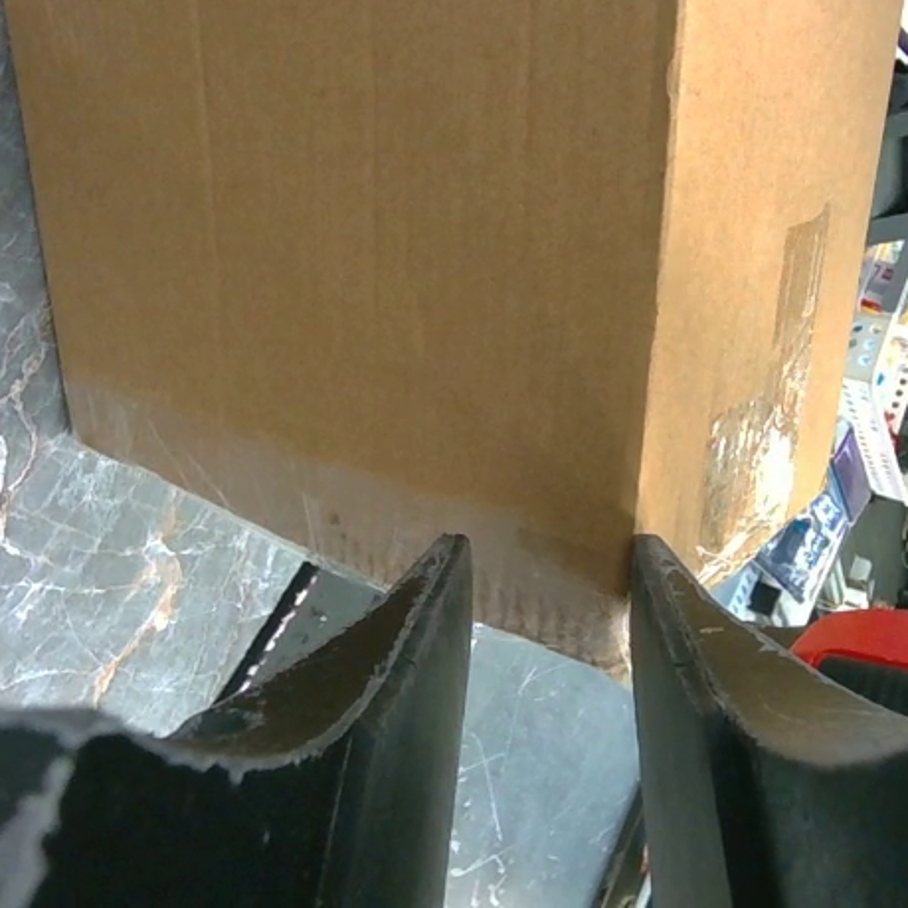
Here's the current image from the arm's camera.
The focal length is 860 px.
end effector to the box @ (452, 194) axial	3.6 centimeters.
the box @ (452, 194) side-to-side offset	Left by 1.4 centimeters.
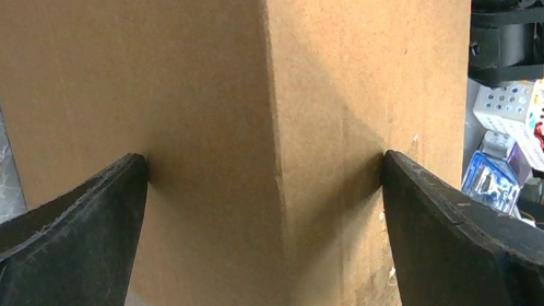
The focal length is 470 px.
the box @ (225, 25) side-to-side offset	Left by 0.7 centimeters.
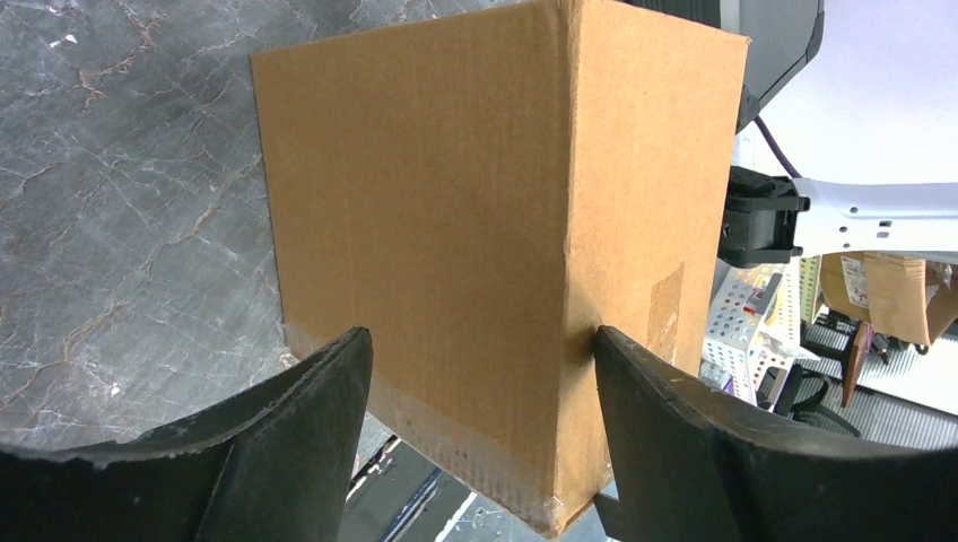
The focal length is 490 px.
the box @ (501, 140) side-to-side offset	Right by 0.6 centimeters.
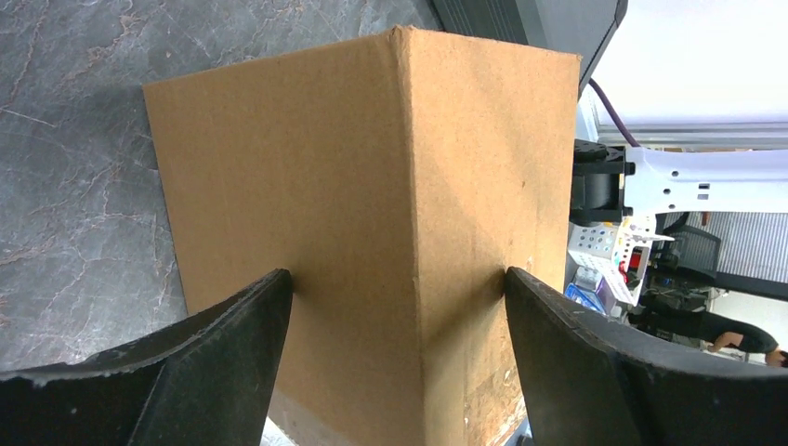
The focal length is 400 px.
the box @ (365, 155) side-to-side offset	Left by 0.7 centimeters.
